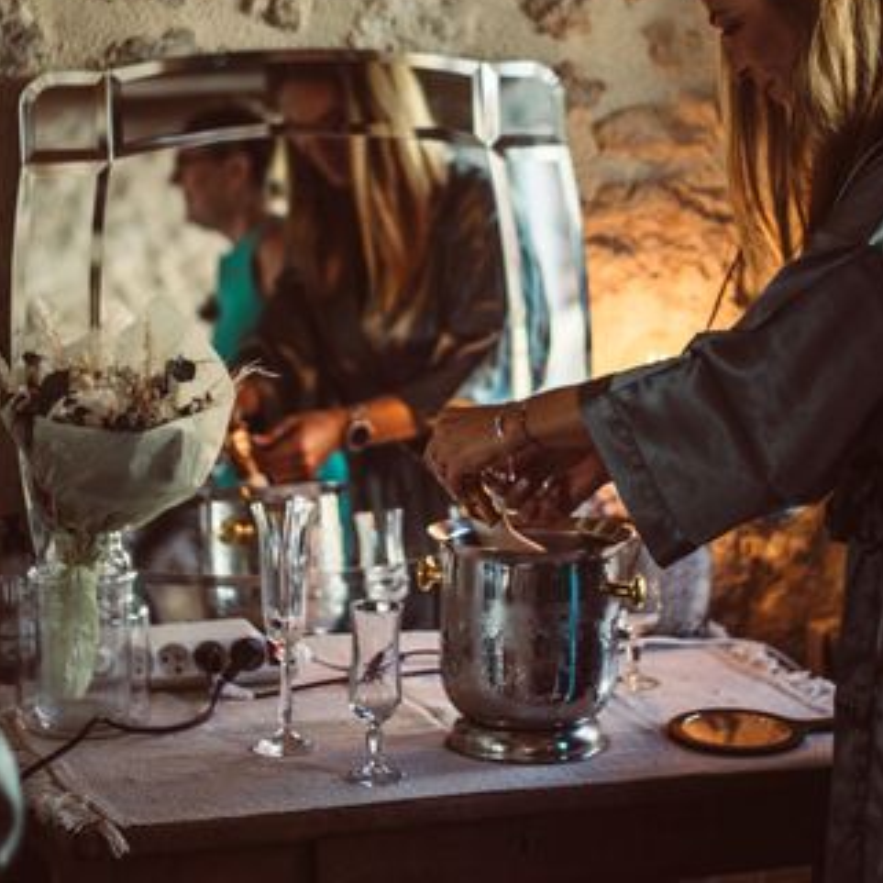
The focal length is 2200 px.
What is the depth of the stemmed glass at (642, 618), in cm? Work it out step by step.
Opposite edges: (638, 541), (631, 694)
True size ≈ 18.0 cm
Size in the image = √((638 − 631)² + (694 − 541)²) = 153 px
Depth = focal length × true size ÷ size in the image = 2200 × 18.0 ÷ 153 = 258.8 cm
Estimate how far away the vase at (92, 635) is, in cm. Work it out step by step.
Opposite edges: (55, 541), (62, 735)
True size ≈ 21.9 cm
Size in the image = √((62 − 55)² + (735 − 541)²) = 194 px
Depth = focal length × true size ÷ size in the image = 2200 × 21.9 ÷ 194 = 248.4 cm
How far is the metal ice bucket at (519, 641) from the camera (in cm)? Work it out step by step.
Opposite edges: (538, 531), (538, 764)
True size ≈ 24.7 cm
Size in the image = 764 − 531 = 233 px
Depth = focal length × true size ÷ size in the image = 2200 × 24.7 ÷ 233 = 233.2 cm
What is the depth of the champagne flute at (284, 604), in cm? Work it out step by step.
Opposite edges: (284, 485), (275, 758)
True size ≈ 29.8 cm
Size in the image = √((284 − 275)² + (758 − 485)²) = 273 px
Depth = focal length × true size ÷ size in the image = 2200 × 29.8 ÷ 273 = 240.1 cm
